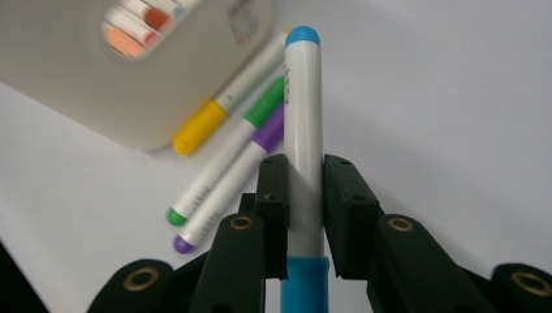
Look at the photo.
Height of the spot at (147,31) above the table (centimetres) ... 2
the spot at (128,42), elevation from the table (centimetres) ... 2
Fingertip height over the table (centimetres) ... 9
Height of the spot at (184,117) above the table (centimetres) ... 2
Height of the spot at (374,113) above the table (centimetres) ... 0
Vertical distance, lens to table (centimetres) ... 20
